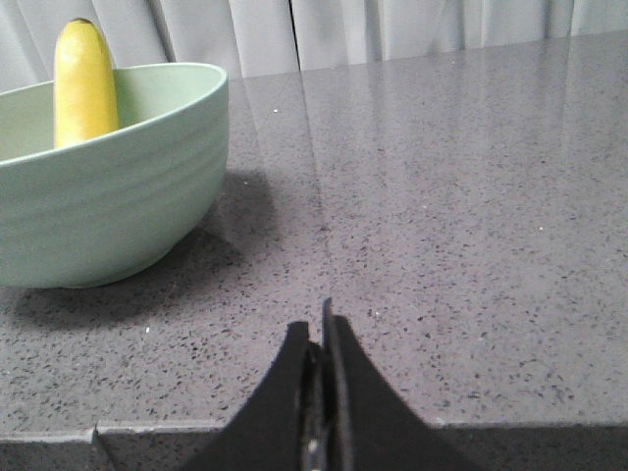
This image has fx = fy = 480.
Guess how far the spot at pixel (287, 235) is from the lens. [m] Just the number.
0.308
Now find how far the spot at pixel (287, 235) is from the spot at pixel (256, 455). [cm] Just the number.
24.5
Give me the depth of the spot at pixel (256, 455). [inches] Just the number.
2.5
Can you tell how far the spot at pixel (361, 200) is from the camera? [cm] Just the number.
33.8
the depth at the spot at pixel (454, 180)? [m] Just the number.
0.345
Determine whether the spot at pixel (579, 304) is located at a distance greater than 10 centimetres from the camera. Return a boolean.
true
